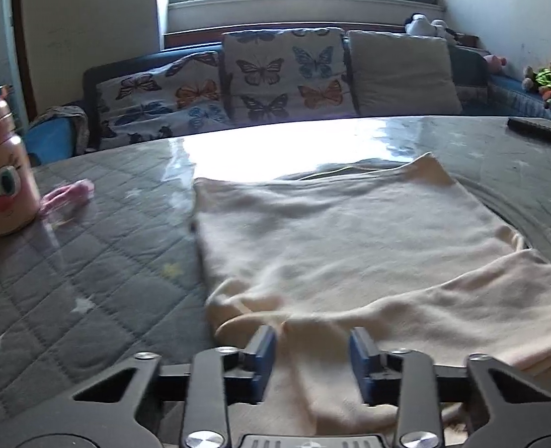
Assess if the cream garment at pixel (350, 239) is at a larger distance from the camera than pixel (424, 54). no
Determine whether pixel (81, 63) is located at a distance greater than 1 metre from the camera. yes
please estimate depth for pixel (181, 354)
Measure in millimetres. 215 millimetres
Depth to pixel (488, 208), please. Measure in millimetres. 350 millimetres
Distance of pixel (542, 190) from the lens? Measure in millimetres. 379 millimetres
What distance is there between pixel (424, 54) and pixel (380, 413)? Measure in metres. 2.041 metres
